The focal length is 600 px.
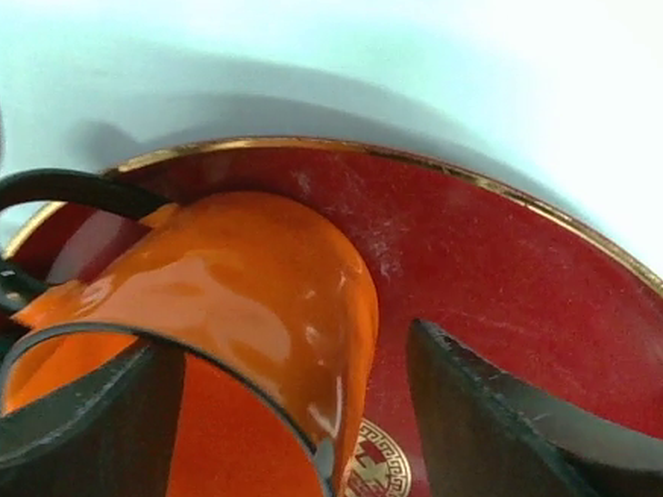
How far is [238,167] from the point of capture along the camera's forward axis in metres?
0.187

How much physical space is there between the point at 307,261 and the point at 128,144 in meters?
0.082

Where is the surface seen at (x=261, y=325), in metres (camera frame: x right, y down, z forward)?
(-0.016, 0.017, 0.132)

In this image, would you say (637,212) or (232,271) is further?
(637,212)

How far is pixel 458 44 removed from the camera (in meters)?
0.163

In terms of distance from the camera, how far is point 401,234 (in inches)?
7.39

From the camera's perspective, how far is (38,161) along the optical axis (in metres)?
0.209

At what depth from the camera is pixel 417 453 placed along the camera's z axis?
0.233m

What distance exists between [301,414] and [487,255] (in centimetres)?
9.0

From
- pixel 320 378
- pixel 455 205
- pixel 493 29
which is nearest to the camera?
pixel 320 378

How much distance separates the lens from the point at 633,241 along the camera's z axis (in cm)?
17.7

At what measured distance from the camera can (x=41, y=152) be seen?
20.7 cm

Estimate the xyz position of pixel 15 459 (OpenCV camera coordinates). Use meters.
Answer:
(-0.037, 0.025, 0.066)

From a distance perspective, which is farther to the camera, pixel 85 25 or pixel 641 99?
pixel 85 25

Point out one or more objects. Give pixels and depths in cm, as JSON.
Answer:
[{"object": "red plate", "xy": [536, 293], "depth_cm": 18.9}, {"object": "orange mug", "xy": [249, 279], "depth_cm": 14.2}]

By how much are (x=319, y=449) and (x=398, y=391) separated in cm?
10.1

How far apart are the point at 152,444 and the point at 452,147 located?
115mm

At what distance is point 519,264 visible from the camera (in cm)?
18.5
